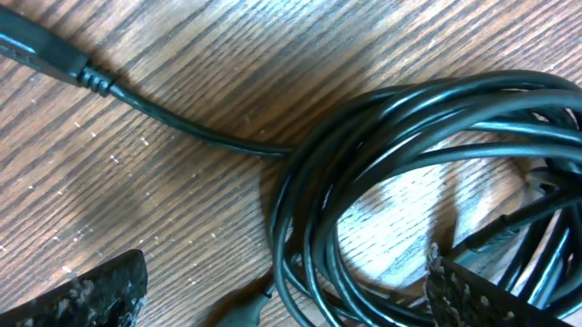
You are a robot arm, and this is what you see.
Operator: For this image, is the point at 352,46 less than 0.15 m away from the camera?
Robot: Yes.
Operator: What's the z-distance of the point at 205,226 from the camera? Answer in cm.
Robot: About 11.3 cm.
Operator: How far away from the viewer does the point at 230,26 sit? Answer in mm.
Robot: About 88 mm.
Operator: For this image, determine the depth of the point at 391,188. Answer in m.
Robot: About 0.111 m.
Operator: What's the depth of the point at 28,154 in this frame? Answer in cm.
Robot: About 9.9 cm.
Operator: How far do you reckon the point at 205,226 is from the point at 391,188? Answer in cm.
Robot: About 7.2 cm.
